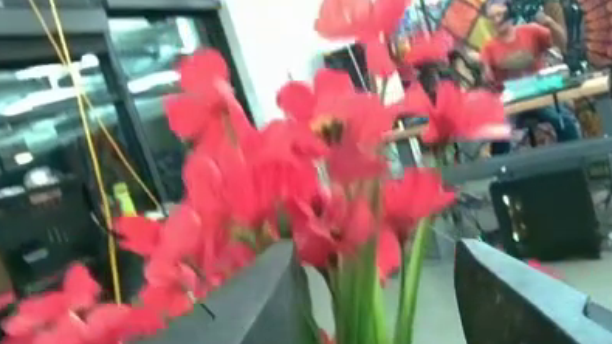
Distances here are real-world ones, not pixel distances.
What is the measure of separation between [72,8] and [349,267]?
4.67 metres

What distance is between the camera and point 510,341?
0.08 m

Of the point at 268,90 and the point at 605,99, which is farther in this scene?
the point at 268,90

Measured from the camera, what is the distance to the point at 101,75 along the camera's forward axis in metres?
4.42

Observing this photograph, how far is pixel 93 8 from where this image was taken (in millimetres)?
4398

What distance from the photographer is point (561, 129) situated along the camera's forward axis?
3.08 metres

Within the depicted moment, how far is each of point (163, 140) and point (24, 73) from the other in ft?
4.22

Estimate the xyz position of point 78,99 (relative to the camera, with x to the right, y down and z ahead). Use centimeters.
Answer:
(-181.3, -57.6, 412.6)

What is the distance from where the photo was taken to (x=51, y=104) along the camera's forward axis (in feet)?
13.06

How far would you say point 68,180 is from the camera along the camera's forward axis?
2.41 meters

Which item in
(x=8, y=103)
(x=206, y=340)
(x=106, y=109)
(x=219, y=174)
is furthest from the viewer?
(x=106, y=109)

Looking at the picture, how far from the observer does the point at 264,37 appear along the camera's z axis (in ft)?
18.74

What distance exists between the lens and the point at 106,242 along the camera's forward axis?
8.295 ft

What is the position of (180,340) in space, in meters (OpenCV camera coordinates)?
(-0.015, 0.021, 0.063)

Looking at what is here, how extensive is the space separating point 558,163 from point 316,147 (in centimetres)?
272.6

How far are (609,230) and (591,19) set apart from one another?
278.2 cm

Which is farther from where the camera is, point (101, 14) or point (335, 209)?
point (101, 14)

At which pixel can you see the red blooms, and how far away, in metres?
(346, 157), 0.148 metres
